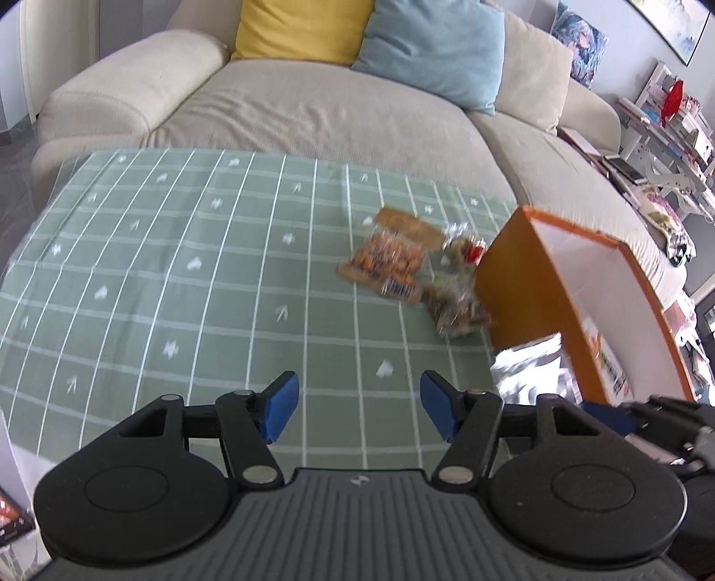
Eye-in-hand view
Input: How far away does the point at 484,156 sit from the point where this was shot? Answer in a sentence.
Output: Along the camera's viewing axis, the point at 484,156 is 65.6 cm out.
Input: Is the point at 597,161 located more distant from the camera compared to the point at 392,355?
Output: Yes
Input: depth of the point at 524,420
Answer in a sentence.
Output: The camera sees the point at 524,420 at a depth of 8.2 cm.
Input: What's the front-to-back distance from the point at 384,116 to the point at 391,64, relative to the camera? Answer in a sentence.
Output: The distance from the camera to the point at 391,64 exceeds that to the point at 384,116 by 14.8 cm.
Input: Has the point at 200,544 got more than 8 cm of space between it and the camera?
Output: No
